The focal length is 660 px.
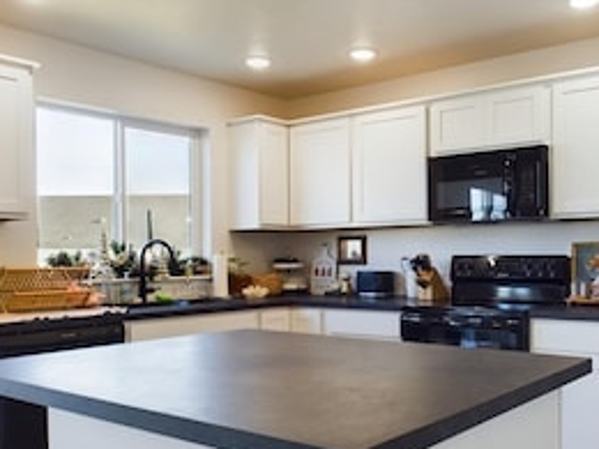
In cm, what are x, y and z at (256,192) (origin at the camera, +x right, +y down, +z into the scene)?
(-27, -21, 472)

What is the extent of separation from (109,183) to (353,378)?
10.5ft

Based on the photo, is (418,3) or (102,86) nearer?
(418,3)

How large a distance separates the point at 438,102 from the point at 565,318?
159 cm

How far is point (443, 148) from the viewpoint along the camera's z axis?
403 centimetres

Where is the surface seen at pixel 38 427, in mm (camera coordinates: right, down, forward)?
(-1220, 978, 3275)

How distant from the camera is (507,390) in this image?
1354mm

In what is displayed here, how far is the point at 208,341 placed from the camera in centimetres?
233

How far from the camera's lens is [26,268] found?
12.4 feet

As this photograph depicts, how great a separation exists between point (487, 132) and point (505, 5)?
75 cm

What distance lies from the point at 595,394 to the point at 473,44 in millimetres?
2133

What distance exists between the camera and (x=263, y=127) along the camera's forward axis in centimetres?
478

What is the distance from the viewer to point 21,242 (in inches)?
152

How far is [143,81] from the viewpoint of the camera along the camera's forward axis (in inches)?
176

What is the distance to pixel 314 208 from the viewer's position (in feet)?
15.5

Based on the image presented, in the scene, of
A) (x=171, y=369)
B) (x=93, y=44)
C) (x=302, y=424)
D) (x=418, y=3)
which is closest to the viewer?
(x=302, y=424)

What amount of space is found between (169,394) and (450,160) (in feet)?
9.59

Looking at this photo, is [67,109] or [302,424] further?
[67,109]

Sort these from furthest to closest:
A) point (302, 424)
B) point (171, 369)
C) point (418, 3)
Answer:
point (418, 3) > point (171, 369) > point (302, 424)

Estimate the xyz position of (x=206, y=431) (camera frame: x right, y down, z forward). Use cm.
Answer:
(-16, 36, 115)

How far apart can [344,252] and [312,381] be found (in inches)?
135

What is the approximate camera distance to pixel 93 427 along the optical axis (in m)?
1.85

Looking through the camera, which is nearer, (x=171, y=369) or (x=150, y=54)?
(x=171, y=369)
